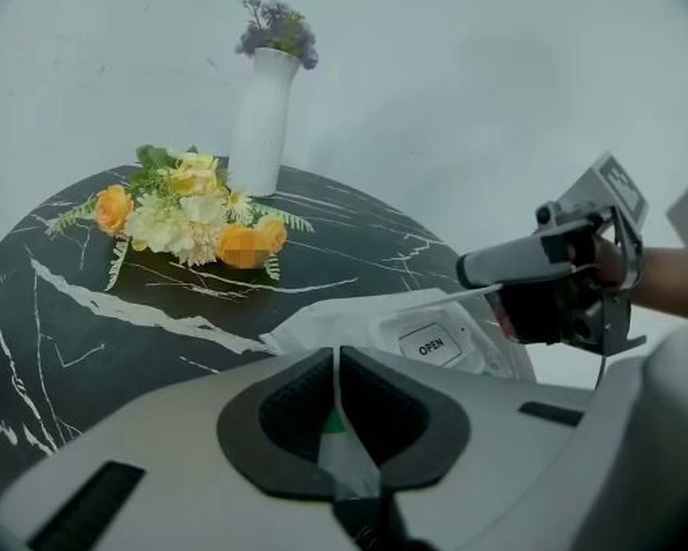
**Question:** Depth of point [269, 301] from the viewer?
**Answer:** 0.178 meters

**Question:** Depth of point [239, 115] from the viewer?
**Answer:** 0.242 meters

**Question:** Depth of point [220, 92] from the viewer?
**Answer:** 0.330 meters

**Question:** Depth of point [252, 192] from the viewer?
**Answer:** 0.314 meters

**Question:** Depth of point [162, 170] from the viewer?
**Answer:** 0.135 meters

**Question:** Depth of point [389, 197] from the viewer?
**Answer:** 0.576 meters

